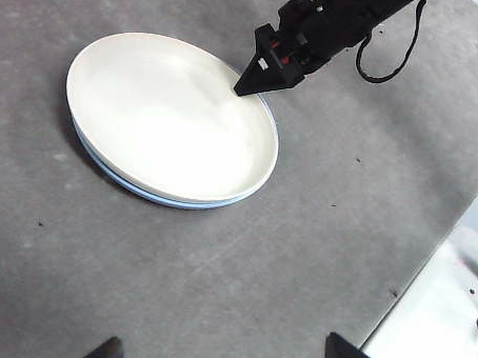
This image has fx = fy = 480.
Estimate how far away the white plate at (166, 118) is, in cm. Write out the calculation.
True size ≈ 20.5 cm
Edge pixels: (69, 72), (270, 172)
Apparent size = √((270 − 69)² + (172 − 72)²) = 225 px
Depth = focal length × true size ÷ apparent size = 480 × 20.5 ÷ 225 = 43.7 cm
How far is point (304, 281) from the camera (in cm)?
44.3
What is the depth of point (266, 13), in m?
0.620
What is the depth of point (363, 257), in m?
0.481
